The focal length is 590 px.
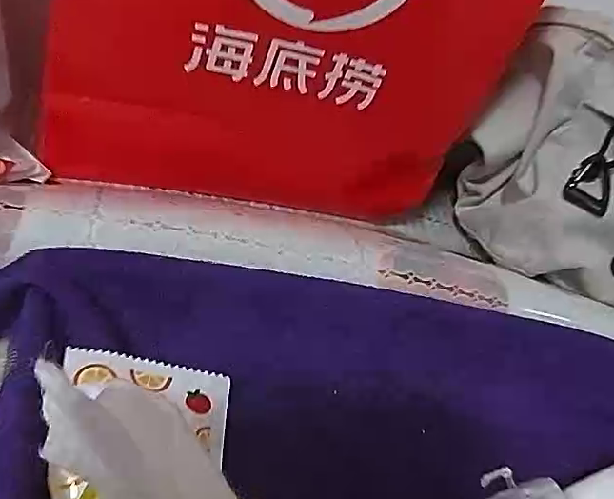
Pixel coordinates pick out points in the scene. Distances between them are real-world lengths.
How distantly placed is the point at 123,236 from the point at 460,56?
0.622ft

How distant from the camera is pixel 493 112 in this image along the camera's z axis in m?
0.353

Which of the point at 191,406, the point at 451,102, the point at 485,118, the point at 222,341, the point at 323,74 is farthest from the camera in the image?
the point at 485,118

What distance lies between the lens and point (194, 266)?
235mm

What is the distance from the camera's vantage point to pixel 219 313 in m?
0.236

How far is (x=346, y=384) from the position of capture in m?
0.259

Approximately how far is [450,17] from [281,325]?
173mm

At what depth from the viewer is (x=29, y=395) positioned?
0.169 m

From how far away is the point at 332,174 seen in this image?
32.8cm

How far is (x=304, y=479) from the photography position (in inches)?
8.60

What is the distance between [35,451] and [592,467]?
27.5cm

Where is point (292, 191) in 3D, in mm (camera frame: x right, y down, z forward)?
(-8, -33, 330)

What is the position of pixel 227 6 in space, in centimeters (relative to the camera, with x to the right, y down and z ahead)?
(-3.2, -11.3, 25.0)

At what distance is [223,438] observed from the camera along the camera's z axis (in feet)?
0.685

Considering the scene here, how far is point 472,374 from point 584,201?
144 millimetres

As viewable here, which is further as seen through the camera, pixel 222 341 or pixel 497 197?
pixel 497 197

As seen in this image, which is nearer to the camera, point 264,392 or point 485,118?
point 264,392

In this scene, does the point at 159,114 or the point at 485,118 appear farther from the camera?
the point at 485,118

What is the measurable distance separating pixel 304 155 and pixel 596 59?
7.72 inches

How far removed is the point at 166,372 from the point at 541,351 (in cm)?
20.6

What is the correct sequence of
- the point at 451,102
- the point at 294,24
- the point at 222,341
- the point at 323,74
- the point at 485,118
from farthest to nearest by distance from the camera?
the point at 485,118 → the point at 451,102 → the point at 323,74 → the point at 294,24 → the point at 222,341

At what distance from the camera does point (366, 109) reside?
30.2 centimetres

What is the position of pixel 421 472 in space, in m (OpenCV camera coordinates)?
(0.053, 0.097, 0.243)
